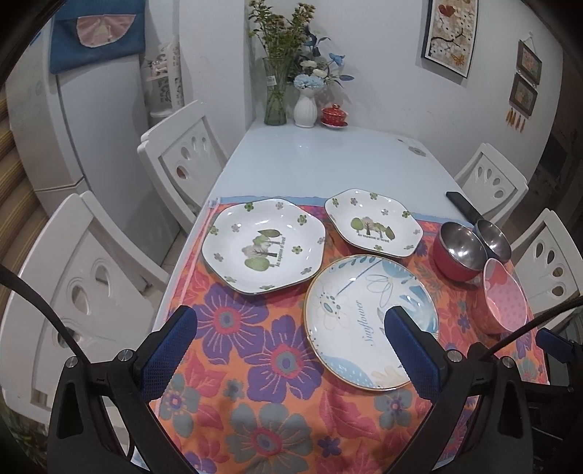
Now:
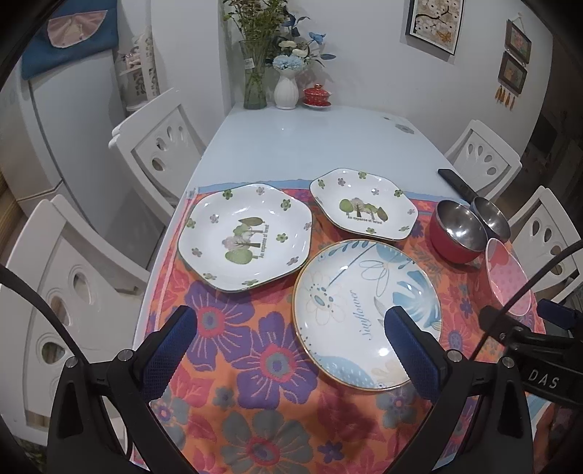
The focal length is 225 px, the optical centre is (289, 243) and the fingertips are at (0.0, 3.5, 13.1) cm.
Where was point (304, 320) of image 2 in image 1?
[313, 324]
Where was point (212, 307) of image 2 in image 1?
[230, 307]
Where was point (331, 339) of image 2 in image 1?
[336, 342]
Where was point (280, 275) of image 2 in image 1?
[294, 283]
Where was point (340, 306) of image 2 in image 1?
[346, 314]
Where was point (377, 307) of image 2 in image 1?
[379, 317]
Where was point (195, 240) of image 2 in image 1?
[217, 246]
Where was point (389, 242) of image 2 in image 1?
[394, 259]
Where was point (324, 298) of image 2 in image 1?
[333, 305]
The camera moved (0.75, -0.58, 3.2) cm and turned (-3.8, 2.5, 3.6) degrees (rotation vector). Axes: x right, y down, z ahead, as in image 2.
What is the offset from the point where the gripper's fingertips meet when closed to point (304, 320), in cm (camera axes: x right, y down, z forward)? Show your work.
Match in image 1: (313, 324)
Lens distortion: too large to triangulate
Estimated depth ≈ 24.1 cm
Right of the camera ≈ 1.7 cm
Down from the camera ≈ 8.6 cm
Offset = (right, down, depth) − fingertips = (1.7, 8.6, 24.1) − (0.0, 3.5, 13.1) = (1.7, 5.1, 11.0) cm
Between the fingers? no
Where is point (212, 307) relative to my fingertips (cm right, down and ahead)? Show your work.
Match in image 1: (230, 307)
Lens distortion: too large to triangulate
Estimated depth ≈ 26.0 cm
Right of the camera ≈ -9.5 cm
Down from the camera ≈ 7.9 cm
Offset = (right, down, depth) − fingertips = (-9.5, 7.9, 26.0) − (0.0, 3.5, 13.1) = (-9.5, 4.4, 12.9) cm
Between the fingers? no
